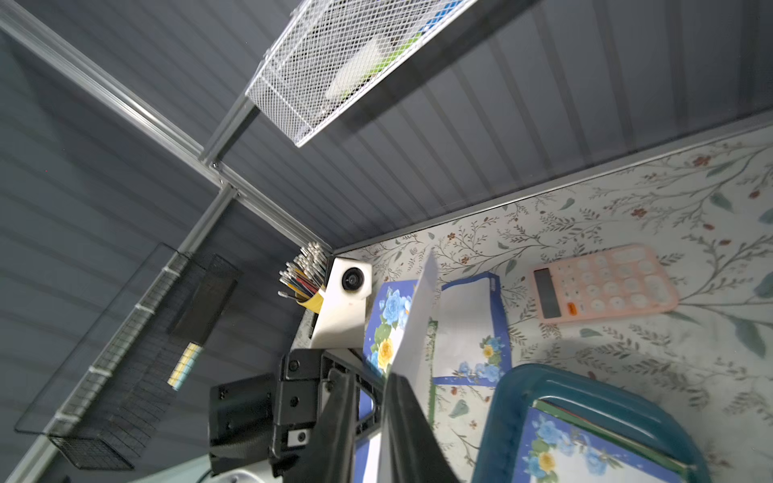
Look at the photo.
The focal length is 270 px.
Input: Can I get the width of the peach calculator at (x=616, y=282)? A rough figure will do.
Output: About 0.08 m across.
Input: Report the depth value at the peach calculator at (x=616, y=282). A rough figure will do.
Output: Looks like 0.34 m.
